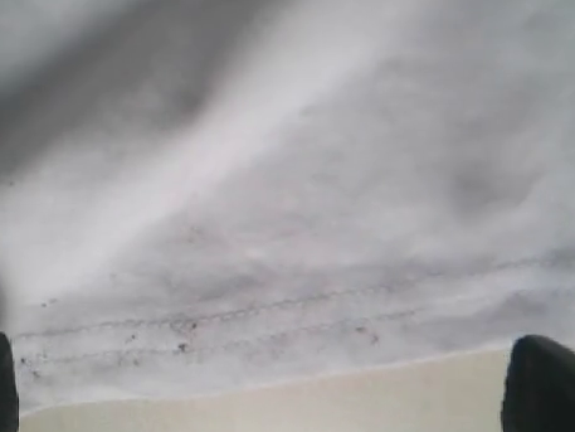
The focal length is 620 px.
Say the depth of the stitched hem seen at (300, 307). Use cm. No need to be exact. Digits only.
15
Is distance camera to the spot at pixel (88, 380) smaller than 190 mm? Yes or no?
Yes.
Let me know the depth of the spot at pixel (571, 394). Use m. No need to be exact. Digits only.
0.10
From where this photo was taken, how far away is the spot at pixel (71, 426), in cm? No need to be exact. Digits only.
15
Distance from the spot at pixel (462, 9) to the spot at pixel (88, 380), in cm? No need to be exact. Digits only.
12
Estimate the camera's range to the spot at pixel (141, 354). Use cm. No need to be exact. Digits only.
14
